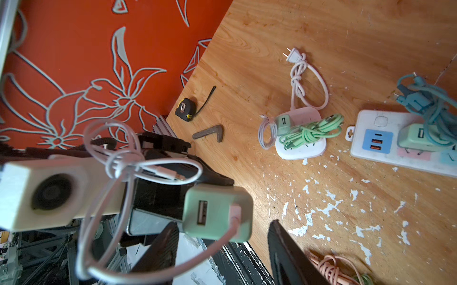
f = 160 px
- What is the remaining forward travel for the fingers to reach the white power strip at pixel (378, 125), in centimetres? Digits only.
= 18.4
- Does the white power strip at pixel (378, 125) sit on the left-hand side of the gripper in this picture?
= no
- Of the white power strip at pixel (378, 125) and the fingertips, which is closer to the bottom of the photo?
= the fingertips
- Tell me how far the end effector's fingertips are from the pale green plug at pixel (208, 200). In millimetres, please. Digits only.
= 18
